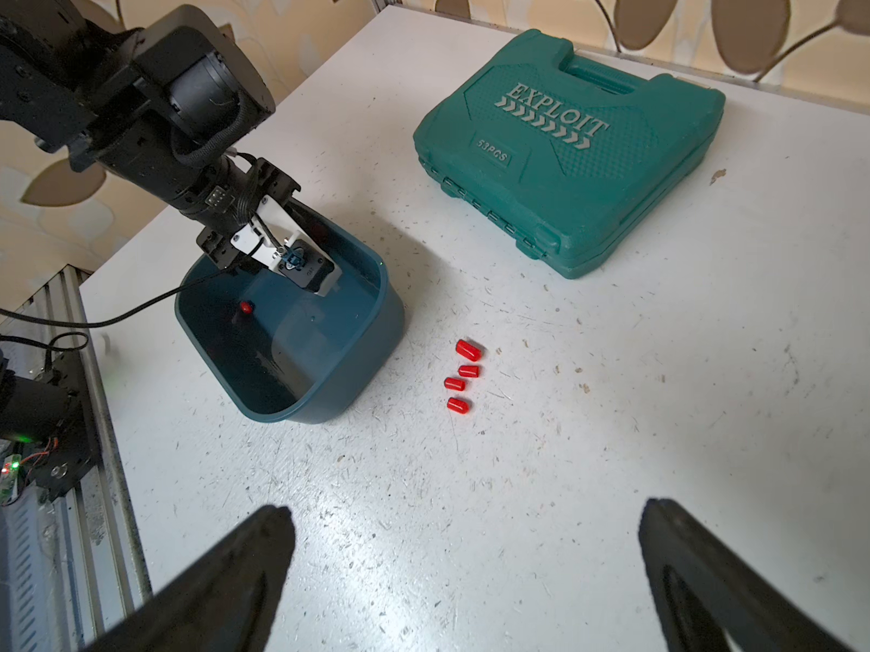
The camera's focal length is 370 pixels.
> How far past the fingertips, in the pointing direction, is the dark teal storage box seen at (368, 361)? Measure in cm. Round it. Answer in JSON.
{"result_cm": 21}
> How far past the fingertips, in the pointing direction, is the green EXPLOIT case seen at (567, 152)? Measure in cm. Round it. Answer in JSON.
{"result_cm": 29}
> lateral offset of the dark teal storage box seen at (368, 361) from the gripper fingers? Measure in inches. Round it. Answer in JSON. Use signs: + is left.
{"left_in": 3}
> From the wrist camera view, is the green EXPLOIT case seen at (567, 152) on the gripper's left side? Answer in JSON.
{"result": false}
